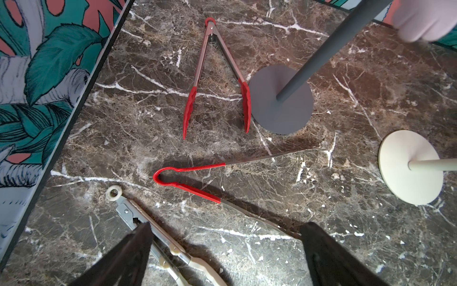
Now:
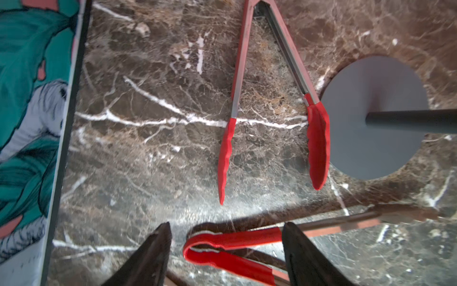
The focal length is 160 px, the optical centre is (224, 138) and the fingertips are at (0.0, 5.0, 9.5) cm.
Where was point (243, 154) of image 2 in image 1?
[202, 114]
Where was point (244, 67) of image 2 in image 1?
[203, 63]
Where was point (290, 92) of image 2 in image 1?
[231, 80]
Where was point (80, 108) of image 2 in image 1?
[98, 80]
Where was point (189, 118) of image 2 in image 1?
[168, 90]
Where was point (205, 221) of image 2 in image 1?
[172, 160]
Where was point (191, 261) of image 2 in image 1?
[158, 183]
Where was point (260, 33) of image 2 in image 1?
[214, 50]
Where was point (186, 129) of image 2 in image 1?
[165, 97]
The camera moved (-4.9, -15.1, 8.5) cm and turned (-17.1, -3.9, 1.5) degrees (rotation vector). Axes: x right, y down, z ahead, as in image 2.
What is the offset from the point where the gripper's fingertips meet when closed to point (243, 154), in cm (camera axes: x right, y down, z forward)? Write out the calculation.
In image 1: (202, 114)
Lens distortion: small
With the camera's turn undone = (202, 114) rotated by (17.1, 3.9, -1.5) degrees = (210, 62)
Parallax in y = 62 - 154 = -92 px
Pixels from centre = 62 - 138 = -76 px
Depth = (focal length * move down - pixels from centre * move ahead) / parallax = (160 * (-15.1) - (-76) * 8.5) / (-92) = (-2416 - (-646)) / (-92) = -1770 / (-92) = 19.2 cm
Right of the camera = (x - centre x) * depth / focal length = (243 - 224) * 19.2 / 160 = 2.3 cm
Down from the camera = (y - centre y) * depth / focal length = (154 - 138) * 19.2 / 160 = 1.9 cm
From the fingertips = (right, down, depth) - fingertips = (2.3, 1.9, 19.2) - (0.0, 5.0, 9.5) = (2.3, -3.1, 9.7) cm
Between the fingers? no
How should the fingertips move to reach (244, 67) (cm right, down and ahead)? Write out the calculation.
In image 1: (203, 63)
Lens distortion: small, but non-square pixels can throw off triangulation
Depth by eye ~ 18.1 cm
Right of the camera ~ 2.3 cm
Down from the camera ~ -7.5 cm
From the fingertips = (right, down, depth) - fingertips = (2.3, -7.5, 18.1) - (0.0, 5.0, 9.5) = (2.3, -12.5, 8.6) cm
Between the fingers? no
